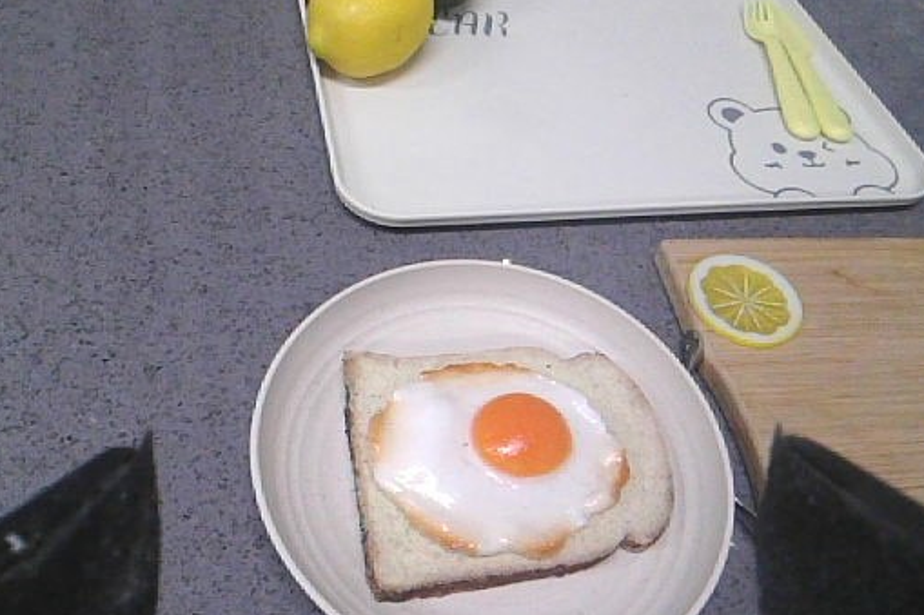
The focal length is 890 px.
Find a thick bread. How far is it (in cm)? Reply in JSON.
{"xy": [407, 566], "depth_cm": 33.4}
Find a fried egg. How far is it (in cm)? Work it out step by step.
Position in the image: (496, 458)
Edge pixels: (424, 373), (567, 540)
Size in the image = sqrt((567 - 424)^2 + (540 - 373)^2) = 220 px
Actual size: about 9.0 cm
Depth = focal length * actual size / size in the image = 890 * 9.0 / 220 = 36.4 cm
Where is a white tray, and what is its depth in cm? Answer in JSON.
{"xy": [592, 87], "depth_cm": 58.4}
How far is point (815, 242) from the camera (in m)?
0.498
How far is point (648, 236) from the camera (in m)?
0.501
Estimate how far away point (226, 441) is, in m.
0.375
